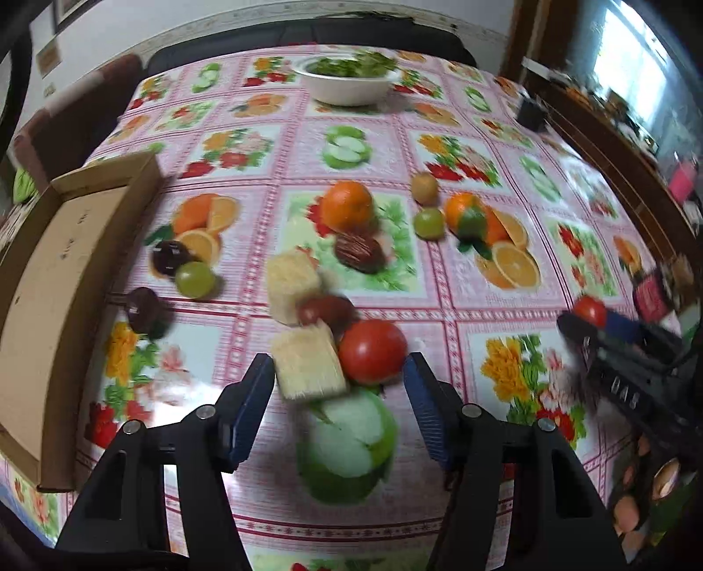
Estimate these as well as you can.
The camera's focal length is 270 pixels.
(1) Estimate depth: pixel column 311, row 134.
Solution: 10.2 in or so.
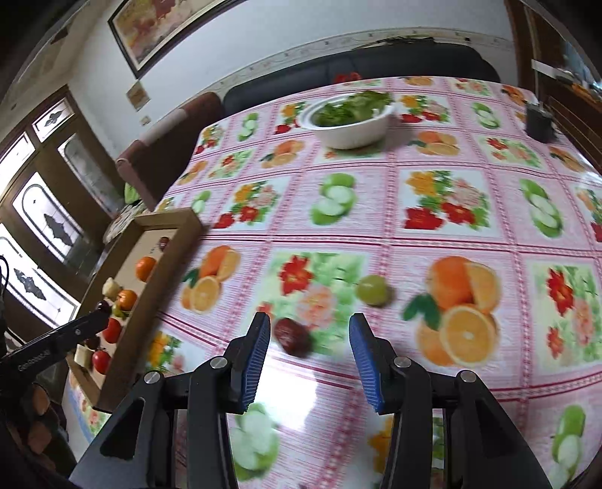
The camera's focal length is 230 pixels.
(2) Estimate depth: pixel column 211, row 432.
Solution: 1.7 in or so.
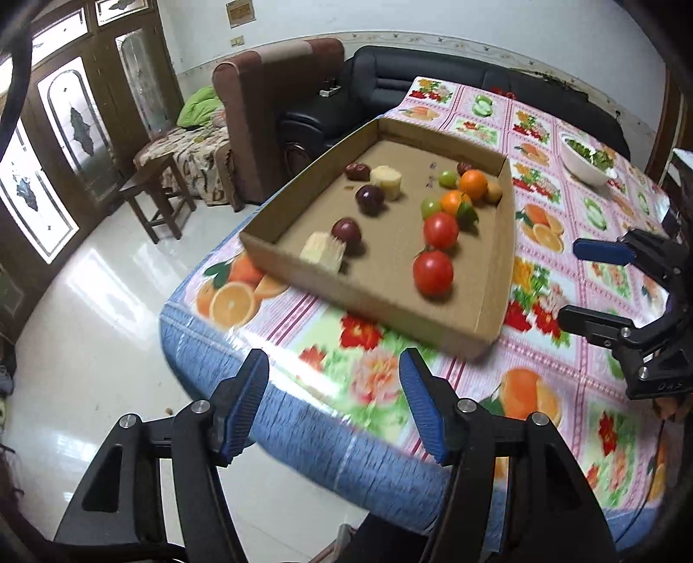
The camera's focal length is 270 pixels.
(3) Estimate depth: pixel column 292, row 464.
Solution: 5.8 in or so.
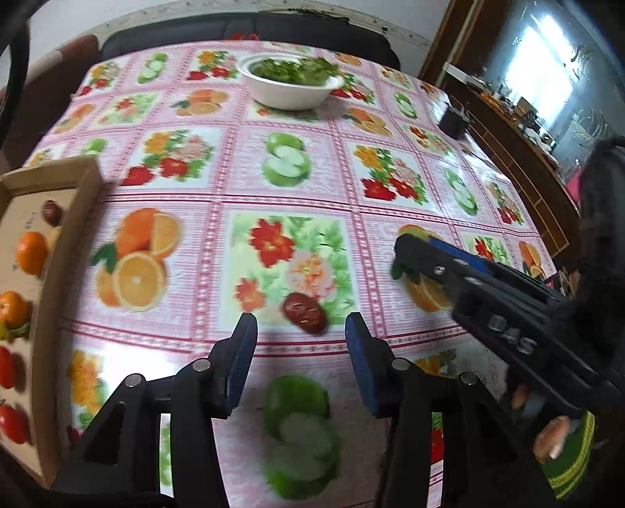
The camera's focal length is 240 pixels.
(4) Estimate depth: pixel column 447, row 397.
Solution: 2.4 in or so.
